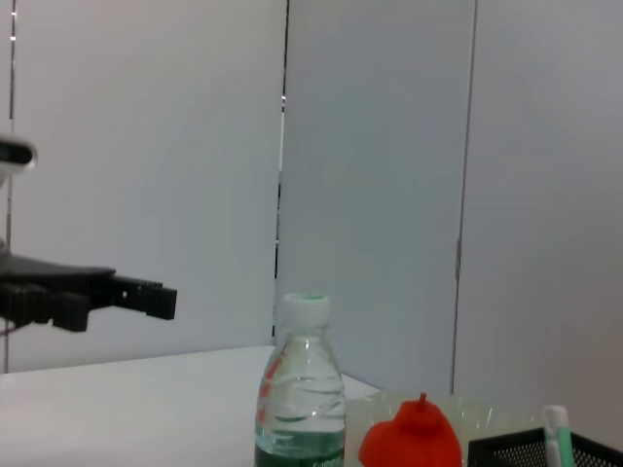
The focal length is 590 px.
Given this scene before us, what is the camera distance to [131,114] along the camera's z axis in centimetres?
88.9

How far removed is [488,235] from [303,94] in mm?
453

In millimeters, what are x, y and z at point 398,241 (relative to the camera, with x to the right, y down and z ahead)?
(106, 9, 771)

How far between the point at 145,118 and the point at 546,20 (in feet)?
1.894

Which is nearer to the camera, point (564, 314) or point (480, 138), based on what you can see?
point (564, 314)

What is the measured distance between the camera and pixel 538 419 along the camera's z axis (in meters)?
0.524

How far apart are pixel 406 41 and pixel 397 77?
0.151 feet

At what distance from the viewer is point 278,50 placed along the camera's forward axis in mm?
1015

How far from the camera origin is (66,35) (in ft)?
2.732

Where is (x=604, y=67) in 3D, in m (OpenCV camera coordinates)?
(0.263, -0.154, 0.546)

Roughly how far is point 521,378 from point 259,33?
69.1 cm

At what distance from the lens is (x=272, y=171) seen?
3.349ft

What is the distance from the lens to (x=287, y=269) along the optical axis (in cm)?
100.2

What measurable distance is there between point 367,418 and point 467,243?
23.0 centimetres

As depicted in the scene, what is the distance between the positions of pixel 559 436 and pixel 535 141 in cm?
34.3

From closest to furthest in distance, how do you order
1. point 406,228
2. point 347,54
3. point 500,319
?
point 500,319 < point 406,228 < point 347,54

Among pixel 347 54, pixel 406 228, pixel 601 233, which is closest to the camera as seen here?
pixel 601 233

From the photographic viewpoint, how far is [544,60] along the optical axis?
60.0cm

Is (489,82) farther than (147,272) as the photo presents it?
No

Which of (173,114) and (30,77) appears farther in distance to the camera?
(173,114)

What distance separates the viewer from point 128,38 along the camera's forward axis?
2.886ft

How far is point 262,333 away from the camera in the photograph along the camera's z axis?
1028 millimetres

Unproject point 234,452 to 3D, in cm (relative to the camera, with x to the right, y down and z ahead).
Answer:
(-8.2, 21.3, 57.9)
